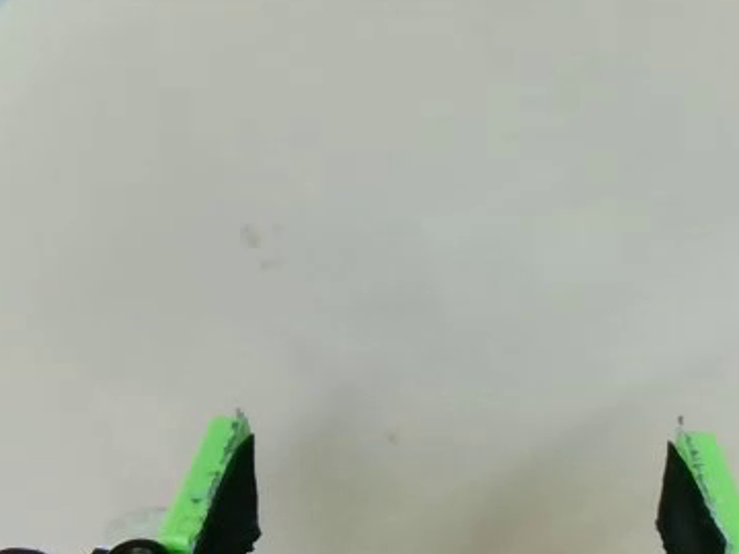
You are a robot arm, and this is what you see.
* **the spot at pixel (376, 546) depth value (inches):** 10.3
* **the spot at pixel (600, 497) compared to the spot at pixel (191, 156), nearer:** spot at pixel (600, 497)
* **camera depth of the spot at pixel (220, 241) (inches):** 11.1
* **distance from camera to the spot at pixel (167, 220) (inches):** 11.3
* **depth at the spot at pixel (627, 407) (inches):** 9.7
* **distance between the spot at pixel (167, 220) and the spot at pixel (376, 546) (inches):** 5.8
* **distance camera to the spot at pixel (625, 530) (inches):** 9.6
